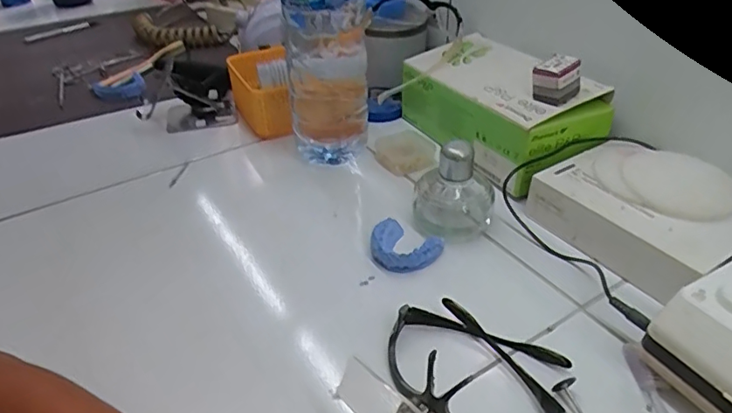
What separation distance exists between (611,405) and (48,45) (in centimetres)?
113.1

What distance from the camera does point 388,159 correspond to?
60.5cm

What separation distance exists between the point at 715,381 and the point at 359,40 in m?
0.420

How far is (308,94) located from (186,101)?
21.4cm

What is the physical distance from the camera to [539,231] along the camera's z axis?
0.487 metres

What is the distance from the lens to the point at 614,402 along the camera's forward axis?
0.357 metres

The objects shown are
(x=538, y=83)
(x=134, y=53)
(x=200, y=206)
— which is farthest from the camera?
(x=134, y=53)

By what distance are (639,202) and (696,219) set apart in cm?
4.4

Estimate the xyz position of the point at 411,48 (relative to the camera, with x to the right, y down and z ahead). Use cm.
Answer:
(6.4, -21.9, 74.7)

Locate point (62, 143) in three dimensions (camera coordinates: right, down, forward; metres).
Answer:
(-0.418, -0.086, 0.743)

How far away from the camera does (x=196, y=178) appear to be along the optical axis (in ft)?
2.072

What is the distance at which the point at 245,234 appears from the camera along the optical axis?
0.725 metres

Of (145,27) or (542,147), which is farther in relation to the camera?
(145,27)

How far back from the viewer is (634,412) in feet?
1.148

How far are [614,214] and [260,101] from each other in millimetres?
401

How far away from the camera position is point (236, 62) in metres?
0.714

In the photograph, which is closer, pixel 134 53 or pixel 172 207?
pixel 172 207

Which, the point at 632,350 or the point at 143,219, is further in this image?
the point at 143,219

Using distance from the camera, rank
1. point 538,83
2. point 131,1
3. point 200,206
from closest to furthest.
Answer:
1. point 538,83
2. point 200,206
3. point 131,1

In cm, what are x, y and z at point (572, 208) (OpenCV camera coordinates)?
(18.5, 0.2, 48.4)

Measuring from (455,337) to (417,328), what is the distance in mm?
30

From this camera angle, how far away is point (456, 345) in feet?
1.325

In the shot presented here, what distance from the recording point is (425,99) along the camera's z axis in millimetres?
657
